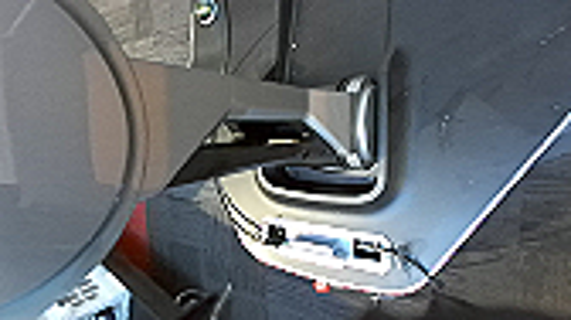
nearest to cam (point (395, 69)|point (141, 124)):
Point (141, 124)
depth reading for point (42, 100):
10 cm
which farther point (331, 80) vs point (426, 216):
Point (331, 80)
point (62, 209) depth value:
11 cm
point (324, 216) z-depth:
47 cm
point-to-point distance point (42, 100)–point (395, 69):
41 cm
